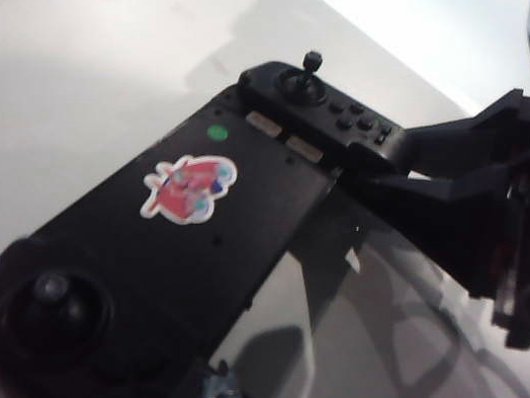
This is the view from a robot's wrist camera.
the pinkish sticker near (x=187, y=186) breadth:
1.4 in.
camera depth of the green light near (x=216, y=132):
9.6 in.
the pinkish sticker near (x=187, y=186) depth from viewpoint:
8.5 in.
